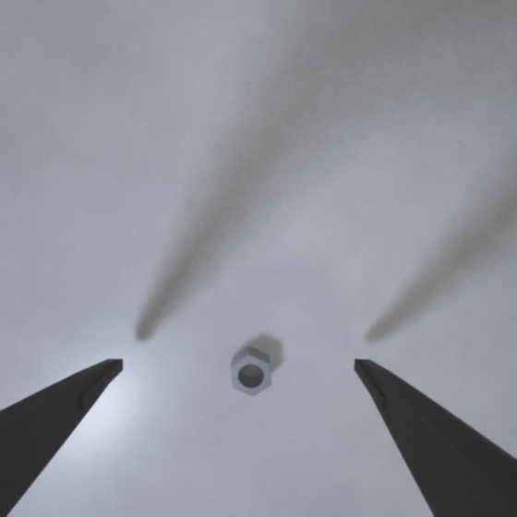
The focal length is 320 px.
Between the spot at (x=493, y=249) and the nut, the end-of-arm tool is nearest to the nut.
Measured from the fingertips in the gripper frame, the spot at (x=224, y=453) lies 0.7 centimetres to the left, 4.8 centimetres down and 1.3 centimetres forward.
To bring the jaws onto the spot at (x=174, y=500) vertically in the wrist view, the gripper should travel 7.3 centimetres down.
